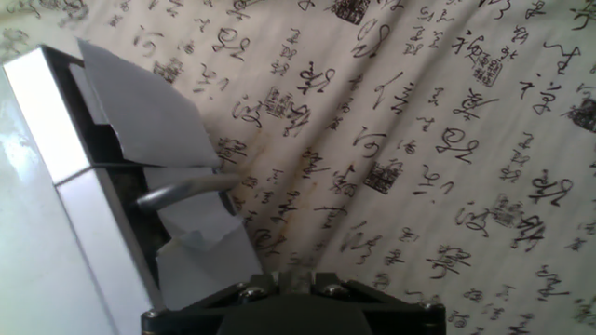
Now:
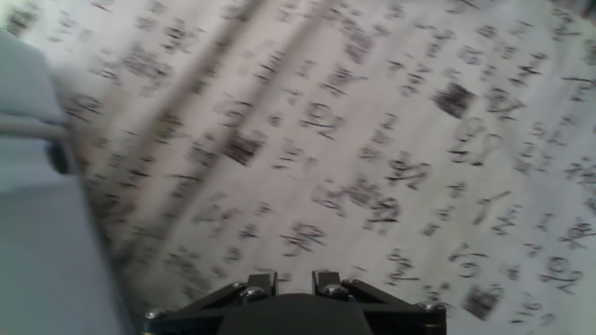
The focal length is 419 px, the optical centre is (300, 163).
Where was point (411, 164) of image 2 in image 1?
[552, 181]
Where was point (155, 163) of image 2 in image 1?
[299, 197]
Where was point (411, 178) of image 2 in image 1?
[553, 195]
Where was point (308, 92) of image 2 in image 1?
[441, 118]
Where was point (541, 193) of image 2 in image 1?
out of view
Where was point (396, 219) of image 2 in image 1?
[541, 236]
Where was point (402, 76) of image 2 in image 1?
[534, 95]
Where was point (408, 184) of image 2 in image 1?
[551, 201]
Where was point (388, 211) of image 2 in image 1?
[533, 229]
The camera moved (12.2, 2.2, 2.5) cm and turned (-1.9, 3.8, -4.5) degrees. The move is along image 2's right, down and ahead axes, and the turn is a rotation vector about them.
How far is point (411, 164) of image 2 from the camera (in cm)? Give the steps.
Match in image 1: (552, 181)
Lens distortion: small
Without the rotation = (552, 181) rotated by (1.9, -3.8, 4.5) degrees = (514, 185)
Disparity in x = 514 - 411 = 103 px
Pixels from centre = 514 - 300 = 214 px
Depth = (focal length · move right - pixels from centre · move ahead) / disparity = (419 · 12.2 - 214 · 2.5) / 103 = (5111.8 - 535) / 103 = 4576.8 / 103 = 44.4 cm
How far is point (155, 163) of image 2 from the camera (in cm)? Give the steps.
Match in image 1: (299, 197)
Lens distortion: small
Without the rotation = (299, 197) rotated by (1.9, -3.8, 4.5) degrees = (269, 182)
Disparity in x = 269 - 155 = 114 px
Pixels from centre = 269 - 300 = -31 px
Depth = (focal length · move right - pixels from centre · move ahead) / disparity = (419 · 12.2 - (-31) · 2.5) / 114 = (5111.8 - (-77.5)) / 114 = 5189.3 / 114 = 45.5 cm
